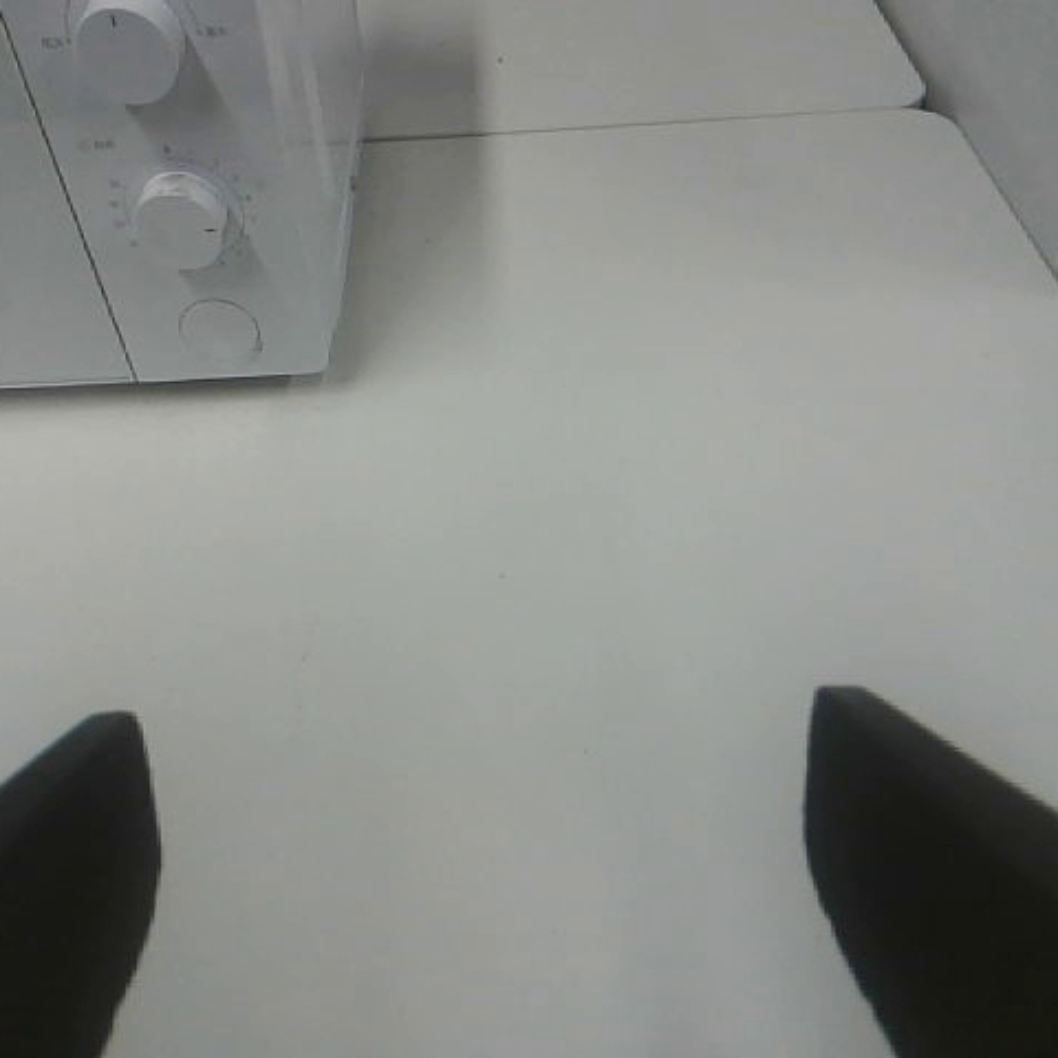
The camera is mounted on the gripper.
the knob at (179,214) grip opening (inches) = 1.5
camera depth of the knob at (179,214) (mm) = 441
